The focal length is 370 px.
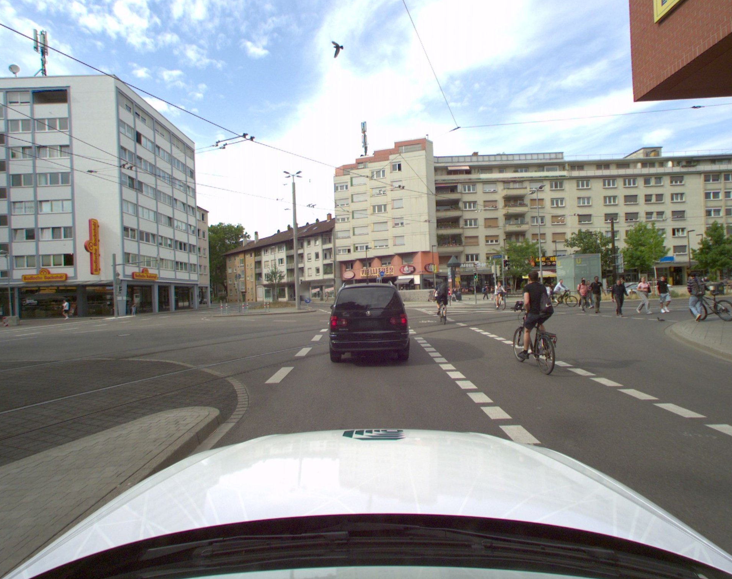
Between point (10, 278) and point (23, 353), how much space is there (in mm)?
37712

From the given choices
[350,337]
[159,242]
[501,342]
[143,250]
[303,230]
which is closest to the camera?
[350,337]

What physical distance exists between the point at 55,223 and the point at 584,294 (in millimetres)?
48262

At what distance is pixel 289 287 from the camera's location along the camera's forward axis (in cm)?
7785

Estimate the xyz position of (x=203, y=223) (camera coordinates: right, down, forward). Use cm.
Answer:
(-2603, -1045, 5960)

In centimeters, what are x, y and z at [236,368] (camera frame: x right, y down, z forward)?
(-272, 164, 780)

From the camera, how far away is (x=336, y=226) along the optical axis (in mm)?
65264

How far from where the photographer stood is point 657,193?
58.2 metres

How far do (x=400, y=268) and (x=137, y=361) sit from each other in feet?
164

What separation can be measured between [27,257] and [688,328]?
5272cm

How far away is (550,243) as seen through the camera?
58388 mm

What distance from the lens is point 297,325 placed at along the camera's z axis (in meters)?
18.5

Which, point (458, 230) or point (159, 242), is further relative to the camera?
point (458, 230)

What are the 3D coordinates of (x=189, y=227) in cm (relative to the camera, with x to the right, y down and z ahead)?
(-2593, -898, 5459)

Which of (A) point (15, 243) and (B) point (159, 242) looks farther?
(B) point (159, 242)

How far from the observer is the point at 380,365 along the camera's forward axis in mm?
7619

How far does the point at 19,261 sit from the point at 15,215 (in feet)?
15.5

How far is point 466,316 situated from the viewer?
740 inches

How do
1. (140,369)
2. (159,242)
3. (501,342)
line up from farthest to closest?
1. (159,242)
2. (501,342)
3. (140,369)

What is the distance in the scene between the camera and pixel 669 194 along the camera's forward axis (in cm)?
5830

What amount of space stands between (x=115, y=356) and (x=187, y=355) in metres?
2.20

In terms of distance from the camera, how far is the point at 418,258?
5498 cm

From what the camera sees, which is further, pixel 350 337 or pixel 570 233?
pixel 570 233
